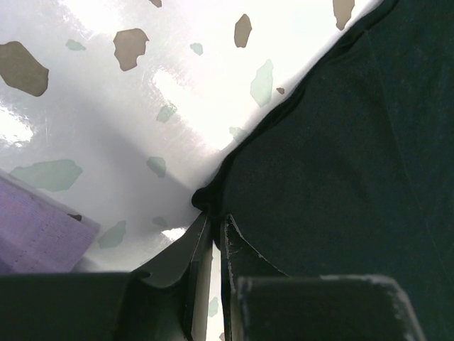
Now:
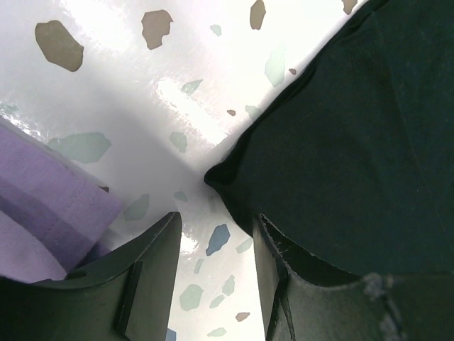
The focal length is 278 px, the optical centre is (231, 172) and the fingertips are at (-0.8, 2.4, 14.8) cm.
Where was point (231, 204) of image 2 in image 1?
[215, 229]
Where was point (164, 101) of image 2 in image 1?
[140, 125]
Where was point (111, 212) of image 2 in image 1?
[82, 242]
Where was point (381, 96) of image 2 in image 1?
[373, 116]
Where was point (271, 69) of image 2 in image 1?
[257, 89]
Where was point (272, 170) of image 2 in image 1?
[258, 193]
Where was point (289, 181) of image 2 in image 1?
[276, 204]
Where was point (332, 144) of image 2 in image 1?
[321, 166]
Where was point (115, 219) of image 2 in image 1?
[89, 248]
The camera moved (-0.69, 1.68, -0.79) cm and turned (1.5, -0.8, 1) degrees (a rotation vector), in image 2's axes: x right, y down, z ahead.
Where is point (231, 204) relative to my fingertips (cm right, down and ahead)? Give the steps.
Match in image 1: (215, 229)
Lens distortion: small
With the camera's turn undone = (215, 229) rotated by (-1.5, 0.8, -1) degrees = (220, 237)
Shift in y = 237 − 204 = 33 px
Pixels from centre = 237 − 172 = 65 px
Depth = (focal length × move down − pixels from centre × move ahead) / shift = (278 × 1.68 − 65 × (-0.79)) / 33 = (467.04 − (-51.35)) / 33 = 518.39 / 33 = 15.7 cm
Right of the camera = (x − centre x) × depth / focal length = (231 − 231) × 15.7 / 278 = 0.0 cm
Down from the camera = (y − centre y) × depth / focal length = (204 − 172) × 15.7 / 278 = 1.8 cm
Offset = (right, down, depth) − fingertips = (0.0, 1.8, 15.7) − (-0.8, 2.4, 14.8) = (0.8, -0.6, 0.9) cm
If I closed now, would that point be between the fingertips? maybe
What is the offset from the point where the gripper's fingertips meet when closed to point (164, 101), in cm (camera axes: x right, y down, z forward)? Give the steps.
Match in image 1: (140, 125)
Lens distortion: small
With the camera's turn undone = (140, 125) rotated by (-1.5, 0.8, -1) degrees = (144, 134)
Shift in y = 134 − 101 = 33 px
Pixels from centre = 134 − 172 = -38 px
Depth = (focal length × move down − pixels from centre × move ahead) / shift = (278 × 1.68 − (-38) × (-0.79)) / 33 = (467.04 − 30.02) / 33 = 437.02 / 33 = 13.2 cm
Right of the camera = (x − centre x) × depth / focal length = (164 − 231) × 13.2 / 278 = -3.2 cm
Down from the camera = (y − centre y) × depth / focal length = (101 − 172) × 13.2 / 278 = -3.4 cm
Offset = (right, down, depth) − fingertips = (-3.2, -3.4, 13.2) − (-0.8, 2.4, 14.8) = (-2.4, -5.8, -1.6) cm
If I closed now, would that point be between the fingertips? no
